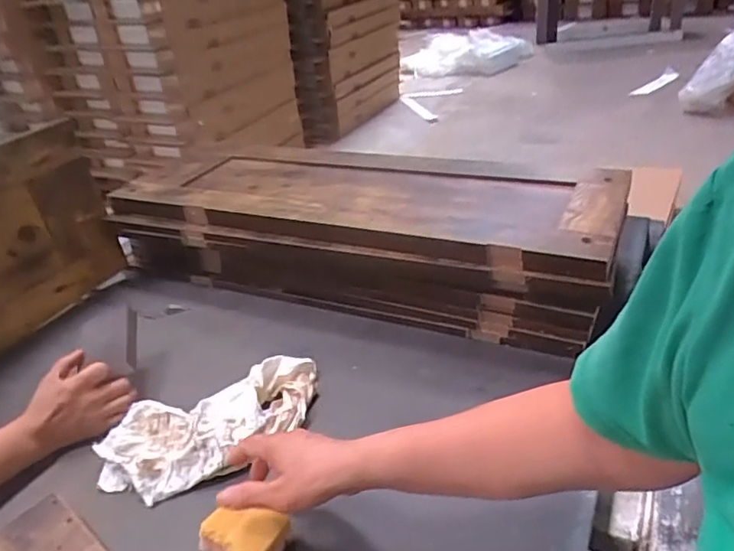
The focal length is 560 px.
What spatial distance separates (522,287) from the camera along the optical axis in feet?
2.345

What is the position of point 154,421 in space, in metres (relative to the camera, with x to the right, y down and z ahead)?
(-0.251, 0.172, 0.671)

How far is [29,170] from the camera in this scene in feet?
2.993

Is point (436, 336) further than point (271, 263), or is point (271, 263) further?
point (271, 263)

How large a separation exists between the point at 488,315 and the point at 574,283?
13.5 cm

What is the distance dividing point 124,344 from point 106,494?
21.7 centimetres

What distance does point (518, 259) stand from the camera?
2.275 ft

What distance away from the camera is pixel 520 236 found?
2.316ft

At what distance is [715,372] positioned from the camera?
225mm

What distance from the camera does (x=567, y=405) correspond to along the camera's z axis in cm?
41.6

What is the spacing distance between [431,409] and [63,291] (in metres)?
0.681

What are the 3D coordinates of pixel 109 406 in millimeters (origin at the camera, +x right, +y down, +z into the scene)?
(-315, 161, 698)

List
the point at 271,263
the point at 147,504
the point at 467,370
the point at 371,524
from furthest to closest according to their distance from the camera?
the point at 271,263 > the point at 467,370 > the point at 147,504 > the point at 371,524

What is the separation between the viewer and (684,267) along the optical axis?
0.244 meters

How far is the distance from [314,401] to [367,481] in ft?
0.859

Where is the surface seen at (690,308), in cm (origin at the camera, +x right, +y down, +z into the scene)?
(13.9, 1.4, 23.6)

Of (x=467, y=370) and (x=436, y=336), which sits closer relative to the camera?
(x=467, y=370)

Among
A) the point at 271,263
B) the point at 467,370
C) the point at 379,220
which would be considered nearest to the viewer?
the point at 467,370

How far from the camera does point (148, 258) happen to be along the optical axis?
106.4cm

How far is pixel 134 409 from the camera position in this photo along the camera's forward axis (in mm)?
685

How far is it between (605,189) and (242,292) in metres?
0.609

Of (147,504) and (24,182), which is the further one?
(24,182)

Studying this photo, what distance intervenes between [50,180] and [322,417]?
629mm
